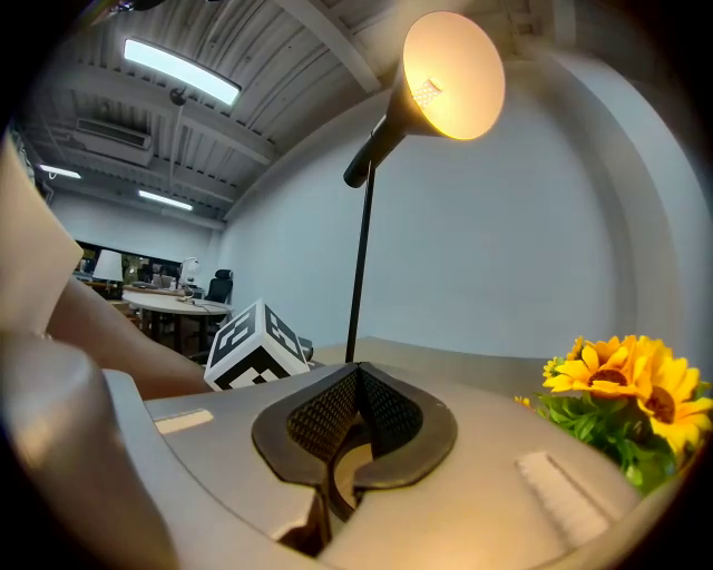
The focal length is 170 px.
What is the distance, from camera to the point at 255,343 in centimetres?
10.3

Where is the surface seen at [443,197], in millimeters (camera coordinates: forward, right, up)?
(805, 467, 457)

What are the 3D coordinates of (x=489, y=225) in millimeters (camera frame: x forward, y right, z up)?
(668, 633, 269)

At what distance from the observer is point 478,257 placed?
27.02 inches

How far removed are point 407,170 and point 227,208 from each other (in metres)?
5.036

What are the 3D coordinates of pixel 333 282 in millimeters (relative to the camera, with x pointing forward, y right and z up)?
(1191, -175, -6)

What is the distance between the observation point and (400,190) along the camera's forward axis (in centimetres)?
95.6

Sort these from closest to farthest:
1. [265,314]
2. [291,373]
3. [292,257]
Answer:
[291,373] < [265,314] < [292,257]

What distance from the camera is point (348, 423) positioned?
0.265ft

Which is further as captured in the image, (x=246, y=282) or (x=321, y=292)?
(x=246, y=282)

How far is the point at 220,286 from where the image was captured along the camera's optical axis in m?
2.460

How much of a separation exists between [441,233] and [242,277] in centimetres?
264.3

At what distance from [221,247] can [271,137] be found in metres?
2.906

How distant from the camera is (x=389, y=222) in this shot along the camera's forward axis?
974 millimetres

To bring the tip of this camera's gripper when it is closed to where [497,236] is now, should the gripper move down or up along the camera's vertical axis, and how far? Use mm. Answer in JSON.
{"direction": "up", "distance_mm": 263}

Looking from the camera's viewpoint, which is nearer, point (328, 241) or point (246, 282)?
point (328, 241)

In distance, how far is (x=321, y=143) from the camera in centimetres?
156.2

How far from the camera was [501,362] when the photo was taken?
48.9cm

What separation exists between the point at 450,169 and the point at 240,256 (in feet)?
9.869

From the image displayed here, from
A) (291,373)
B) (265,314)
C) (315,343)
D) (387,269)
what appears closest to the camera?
(291,373)

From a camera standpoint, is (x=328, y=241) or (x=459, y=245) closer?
(x=459, y=245)

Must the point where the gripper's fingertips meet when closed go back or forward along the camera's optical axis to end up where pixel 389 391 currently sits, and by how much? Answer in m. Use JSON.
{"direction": "back", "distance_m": 0.034}

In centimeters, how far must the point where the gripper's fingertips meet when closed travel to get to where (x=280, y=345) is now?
5.5

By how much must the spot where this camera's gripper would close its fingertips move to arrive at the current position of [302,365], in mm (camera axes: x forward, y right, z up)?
(23, -40, -18)

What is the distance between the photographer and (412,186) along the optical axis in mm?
914

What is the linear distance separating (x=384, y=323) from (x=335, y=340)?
409 mm

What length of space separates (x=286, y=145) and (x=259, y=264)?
75.46 inches
